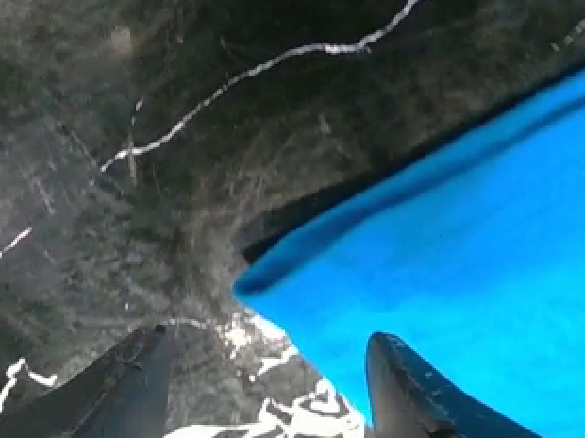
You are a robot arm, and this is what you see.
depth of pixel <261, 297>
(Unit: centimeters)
About 16.0cm from the camera.
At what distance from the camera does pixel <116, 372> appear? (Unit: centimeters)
Maybe 11.6cm.
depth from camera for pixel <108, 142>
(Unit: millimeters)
Somewhere near 143mm.
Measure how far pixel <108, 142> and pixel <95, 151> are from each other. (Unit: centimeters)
Roughly 0.4cm.
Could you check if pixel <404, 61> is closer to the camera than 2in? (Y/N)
N
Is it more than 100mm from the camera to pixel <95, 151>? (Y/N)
Y
